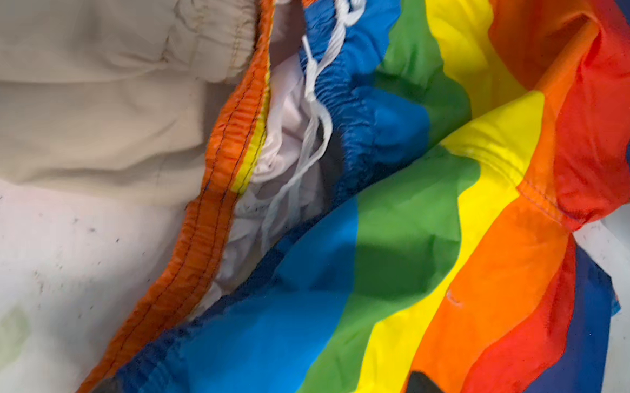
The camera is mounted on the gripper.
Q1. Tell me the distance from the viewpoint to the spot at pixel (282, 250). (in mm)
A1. ~200 mm

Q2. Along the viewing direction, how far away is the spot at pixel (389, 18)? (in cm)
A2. ~22.1 cm

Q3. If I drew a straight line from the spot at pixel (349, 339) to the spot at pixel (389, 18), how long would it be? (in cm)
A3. ~17.0 cm

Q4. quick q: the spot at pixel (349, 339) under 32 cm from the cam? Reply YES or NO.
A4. YES

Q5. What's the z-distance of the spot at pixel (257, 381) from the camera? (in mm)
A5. ~149 mm

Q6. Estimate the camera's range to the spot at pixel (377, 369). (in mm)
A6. ~219 mm

